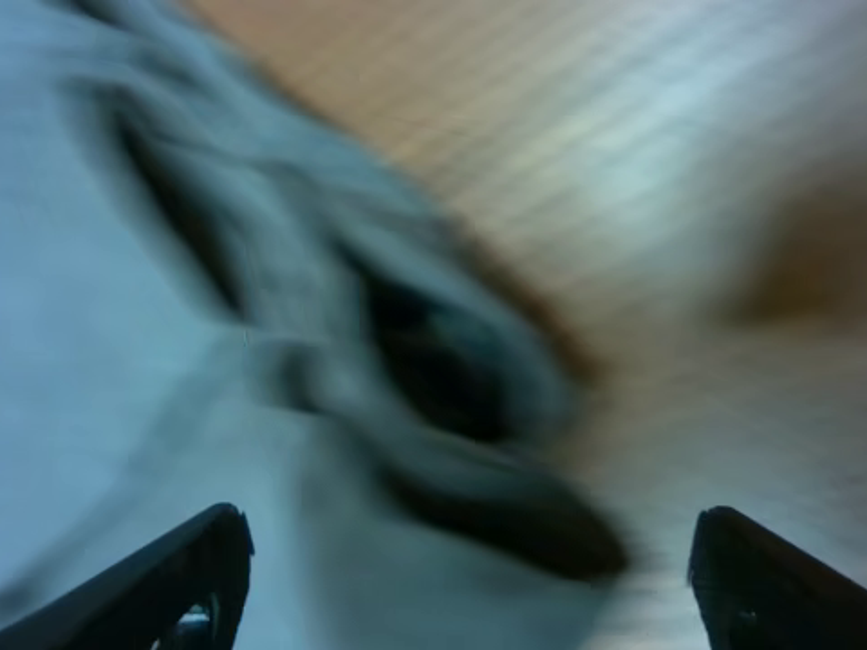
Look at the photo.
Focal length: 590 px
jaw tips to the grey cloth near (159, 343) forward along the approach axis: 10.2 centimetres
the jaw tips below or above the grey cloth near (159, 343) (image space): below
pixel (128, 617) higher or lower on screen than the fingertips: lower
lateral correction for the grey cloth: left
